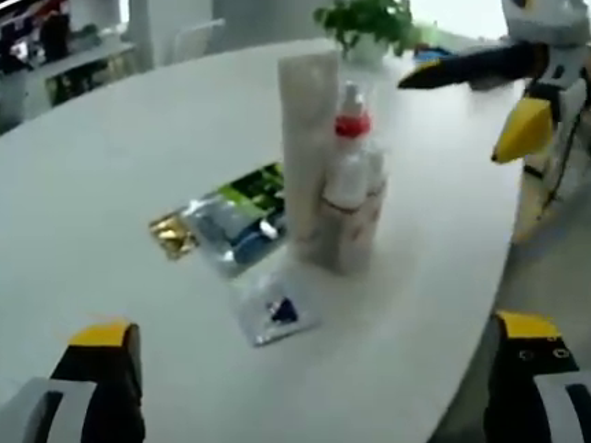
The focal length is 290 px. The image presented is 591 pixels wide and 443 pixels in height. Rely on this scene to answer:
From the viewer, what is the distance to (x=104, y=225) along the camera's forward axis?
1.025ft

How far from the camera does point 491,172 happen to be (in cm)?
41.0

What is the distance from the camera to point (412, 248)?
11.67 inches

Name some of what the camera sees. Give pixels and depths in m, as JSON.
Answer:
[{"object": "white table", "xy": [114, 174], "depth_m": 0.393}]

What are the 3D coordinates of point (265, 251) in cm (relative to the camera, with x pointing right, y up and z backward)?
(-3.0, -3.1, -29.2)

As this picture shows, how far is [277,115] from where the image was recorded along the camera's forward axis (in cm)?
54.6

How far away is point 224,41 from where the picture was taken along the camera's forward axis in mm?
3134

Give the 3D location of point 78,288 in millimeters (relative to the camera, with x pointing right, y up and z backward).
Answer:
(-231, -79, -242)

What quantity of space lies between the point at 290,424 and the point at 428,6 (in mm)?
2581

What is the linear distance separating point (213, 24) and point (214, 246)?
1.288 metres

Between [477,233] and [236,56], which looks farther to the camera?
[236,56]

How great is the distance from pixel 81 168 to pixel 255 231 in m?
0.365

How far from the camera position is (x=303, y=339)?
226mm

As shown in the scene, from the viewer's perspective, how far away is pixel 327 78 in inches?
7.25

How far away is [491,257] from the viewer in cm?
27.9

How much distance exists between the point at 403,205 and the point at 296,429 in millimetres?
282

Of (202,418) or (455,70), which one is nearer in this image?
(202,418)

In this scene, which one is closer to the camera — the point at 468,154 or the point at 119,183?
the point at 119,183
